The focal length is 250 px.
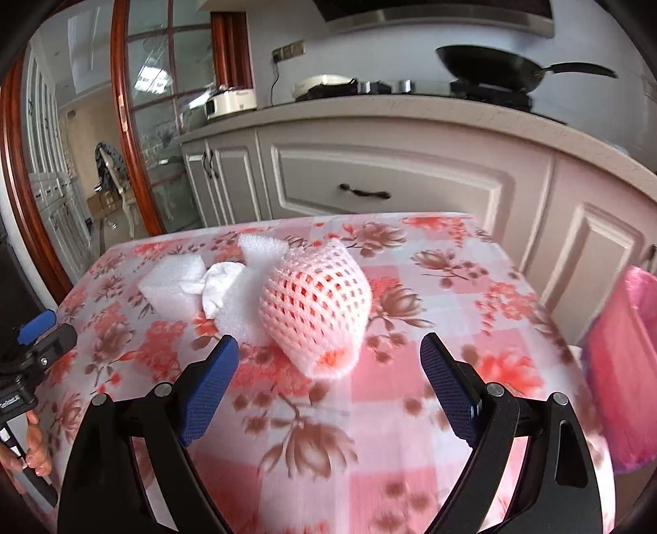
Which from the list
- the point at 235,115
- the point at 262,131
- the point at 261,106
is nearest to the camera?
the point at 262,131

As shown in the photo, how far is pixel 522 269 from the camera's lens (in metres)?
0.375

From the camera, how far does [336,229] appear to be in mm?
380

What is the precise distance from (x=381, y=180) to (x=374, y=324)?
1.184ft

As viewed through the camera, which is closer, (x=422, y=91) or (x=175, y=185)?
(x=422, y=91)

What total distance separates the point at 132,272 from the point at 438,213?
1.793 ft

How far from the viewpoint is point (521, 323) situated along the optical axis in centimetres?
20.2

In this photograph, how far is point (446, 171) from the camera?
395 millimetres

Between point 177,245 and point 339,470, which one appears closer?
point 339,470

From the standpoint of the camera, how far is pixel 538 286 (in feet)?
1.195

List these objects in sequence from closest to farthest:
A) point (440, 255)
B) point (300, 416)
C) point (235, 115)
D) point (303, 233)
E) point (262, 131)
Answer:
point (300, 416)
point (440, 255)
point (303, 233)
point (262, 131)
point (235, 115)

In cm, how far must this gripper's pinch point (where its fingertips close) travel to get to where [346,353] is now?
3.9

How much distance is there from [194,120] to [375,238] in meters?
1.571

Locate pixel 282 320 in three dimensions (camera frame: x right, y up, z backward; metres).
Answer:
(-0.032, -0.033, -0.165)

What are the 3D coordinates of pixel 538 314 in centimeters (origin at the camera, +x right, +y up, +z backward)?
(22.8, -4.8, -20.5)

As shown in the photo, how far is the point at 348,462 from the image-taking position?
13.1cm

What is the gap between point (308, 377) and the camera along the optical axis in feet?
0.617

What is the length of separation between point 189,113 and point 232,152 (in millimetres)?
865

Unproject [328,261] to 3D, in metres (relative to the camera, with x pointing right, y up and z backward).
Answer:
(-0.001, 0.007, -0.175)

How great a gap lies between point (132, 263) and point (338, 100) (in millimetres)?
502

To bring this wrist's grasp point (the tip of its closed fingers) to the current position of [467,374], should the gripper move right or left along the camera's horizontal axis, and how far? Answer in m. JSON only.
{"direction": "right", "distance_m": 0.050}

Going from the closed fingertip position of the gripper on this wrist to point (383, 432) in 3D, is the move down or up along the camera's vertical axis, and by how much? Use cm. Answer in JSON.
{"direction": "down", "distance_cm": 7.4}

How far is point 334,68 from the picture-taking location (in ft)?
2.948

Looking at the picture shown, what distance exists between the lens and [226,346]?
0.100 meters

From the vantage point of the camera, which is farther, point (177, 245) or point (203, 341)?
point (177, 245)

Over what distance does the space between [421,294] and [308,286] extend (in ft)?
0.466

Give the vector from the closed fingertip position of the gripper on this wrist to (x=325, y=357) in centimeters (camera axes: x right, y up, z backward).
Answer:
(-0.4, -1.9, -2.8)
